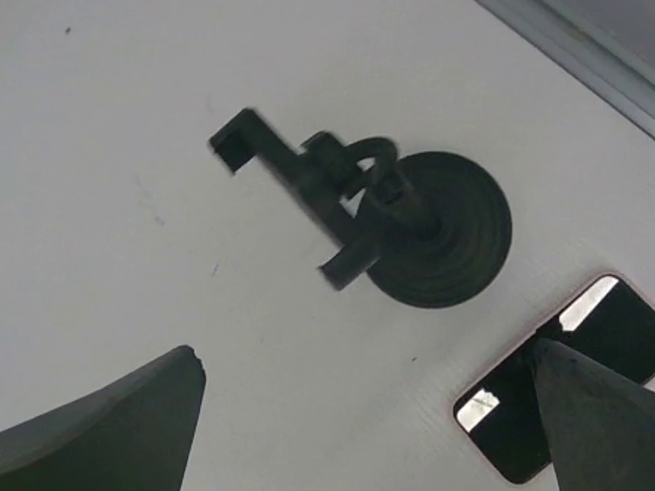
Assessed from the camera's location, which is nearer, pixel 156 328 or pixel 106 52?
pixel 156 328

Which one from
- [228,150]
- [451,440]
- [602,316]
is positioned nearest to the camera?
[228,150]

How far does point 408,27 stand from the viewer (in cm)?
43.2

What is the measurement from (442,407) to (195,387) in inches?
11.00

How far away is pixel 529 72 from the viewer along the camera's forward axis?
0.40 meters

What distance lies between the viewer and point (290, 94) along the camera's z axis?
0.46m

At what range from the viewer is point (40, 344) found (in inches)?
20.14

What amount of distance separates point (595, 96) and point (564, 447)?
1.063 ft

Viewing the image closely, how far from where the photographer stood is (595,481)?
10.4 cm

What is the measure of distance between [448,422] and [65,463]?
33.7 cm

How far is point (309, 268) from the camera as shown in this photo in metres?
0.43

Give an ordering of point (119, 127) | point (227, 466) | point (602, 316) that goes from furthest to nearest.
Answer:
point (119, 127), point (227, 466), point (602, 316)

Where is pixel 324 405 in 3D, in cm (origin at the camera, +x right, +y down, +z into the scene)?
(-0.2, 11.8, 41.8)

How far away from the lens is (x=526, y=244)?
383mm

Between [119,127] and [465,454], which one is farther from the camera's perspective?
[119,127]

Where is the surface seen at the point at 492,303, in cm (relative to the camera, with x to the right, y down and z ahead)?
(11.4, 4.0, 38.6)

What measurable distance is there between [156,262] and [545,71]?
0.33 meters

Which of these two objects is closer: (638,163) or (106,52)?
(638,163)

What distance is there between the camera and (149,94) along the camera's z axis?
50.4 centimetres

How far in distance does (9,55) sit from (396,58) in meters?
0.37

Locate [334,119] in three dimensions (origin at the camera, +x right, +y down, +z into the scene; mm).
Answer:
(6, -95, 444)

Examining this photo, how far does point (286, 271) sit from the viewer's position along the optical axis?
442mm

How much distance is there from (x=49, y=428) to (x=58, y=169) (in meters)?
0.48
